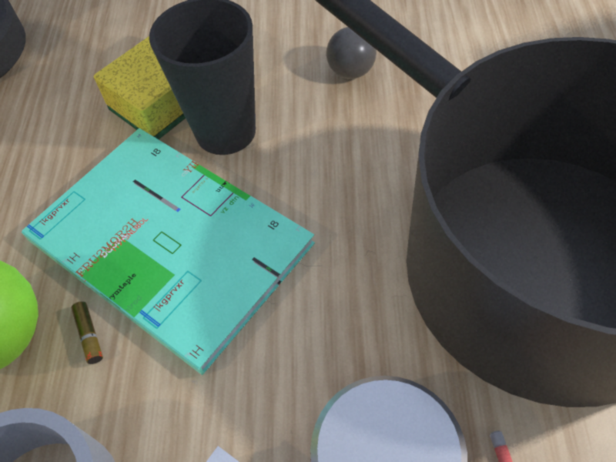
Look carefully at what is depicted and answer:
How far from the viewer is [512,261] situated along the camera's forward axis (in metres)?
0.418

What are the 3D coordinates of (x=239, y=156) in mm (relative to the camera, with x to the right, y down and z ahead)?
(-56, -60, 487)

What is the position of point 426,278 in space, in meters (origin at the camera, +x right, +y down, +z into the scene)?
(0.071, 0.028, 0.363)

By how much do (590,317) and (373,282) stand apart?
5.59 inches

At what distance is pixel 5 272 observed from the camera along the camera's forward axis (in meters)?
0.375

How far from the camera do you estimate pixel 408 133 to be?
491mm

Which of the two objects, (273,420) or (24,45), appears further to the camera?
(24,45)

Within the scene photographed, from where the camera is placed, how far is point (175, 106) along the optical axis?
1.619 feet

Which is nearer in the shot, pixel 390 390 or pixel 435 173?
pixel 390 390

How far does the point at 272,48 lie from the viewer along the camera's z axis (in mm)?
554

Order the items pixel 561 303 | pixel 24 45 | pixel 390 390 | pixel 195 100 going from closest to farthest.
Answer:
1. pixel 390 390
2. pixel 561 303
3. pixel 195 100
4. pixel 24 45

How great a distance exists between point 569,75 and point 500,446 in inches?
9.42

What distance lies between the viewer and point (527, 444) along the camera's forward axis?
1.171 ft

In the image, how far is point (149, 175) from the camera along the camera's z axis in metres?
0.466

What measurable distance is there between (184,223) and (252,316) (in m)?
0.087

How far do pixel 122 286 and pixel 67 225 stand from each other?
7.2cm

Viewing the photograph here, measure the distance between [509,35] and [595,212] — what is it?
199 millimetres

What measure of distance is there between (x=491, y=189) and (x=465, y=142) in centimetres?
4.7

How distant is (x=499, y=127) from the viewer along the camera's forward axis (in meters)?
0.432

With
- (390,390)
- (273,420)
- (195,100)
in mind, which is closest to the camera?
(390,390)

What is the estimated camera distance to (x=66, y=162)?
19.41 inches

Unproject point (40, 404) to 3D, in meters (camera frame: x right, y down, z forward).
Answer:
(-0.171, 0.111, 0.385)

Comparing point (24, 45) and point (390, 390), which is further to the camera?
point (24, 45)
